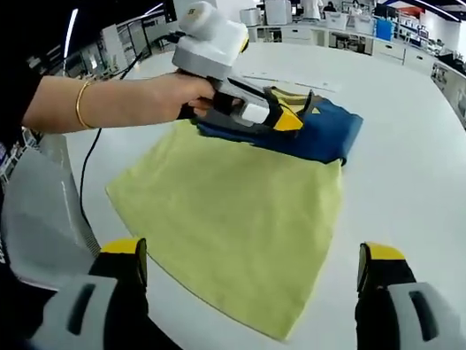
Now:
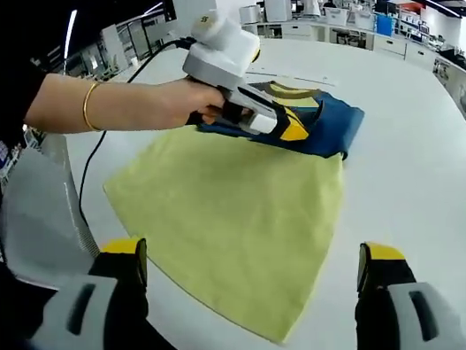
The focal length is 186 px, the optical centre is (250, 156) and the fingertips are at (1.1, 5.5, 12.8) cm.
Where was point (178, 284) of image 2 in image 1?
[181, 284]
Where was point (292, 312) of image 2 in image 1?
[294, 311]
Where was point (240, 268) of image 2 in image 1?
[242, 268]
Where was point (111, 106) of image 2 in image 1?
[109, 104]
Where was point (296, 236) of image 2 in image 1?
[297, 238]
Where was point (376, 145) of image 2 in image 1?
[374, 151]
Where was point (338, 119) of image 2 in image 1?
[338, 125]
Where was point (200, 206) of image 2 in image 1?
[202, 208]
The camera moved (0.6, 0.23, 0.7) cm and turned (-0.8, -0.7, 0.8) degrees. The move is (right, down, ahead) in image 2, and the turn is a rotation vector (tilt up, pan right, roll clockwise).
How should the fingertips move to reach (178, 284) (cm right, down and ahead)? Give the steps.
In image 1: (181, 284)
Lens distortion: too large to triangulate
Estimated depth ≈ 15.1 cm
Right of the camera ≈ -7.6 cm
Down from the camera ≈ 13.5 cm
From the fingertips = (right, down, depth) - fingertips = (-7.6, 13.5, 15.1) - (1.1, 5.5, 12.8) = (-8.7, 8.0, 2.3) cm
Would closing now pinch that exact spot? no
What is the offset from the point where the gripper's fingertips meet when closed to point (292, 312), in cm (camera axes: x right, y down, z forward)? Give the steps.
In image 1: (294, 311)
Lens distortion: too large to triangulate
Estimated depth ≈ 12.1 cm
Right of the camera ≈ 3.7 cm
Down from the camera ≈ 14.1 cm
From the fingertips = (right, down, depth) - fingertips = (3.7, 14.1, 12.1) - (1.1, 5.5, 12.8) = (2.6, 8.6, -0.7) cm
Would closing now pinch that exact spot? no
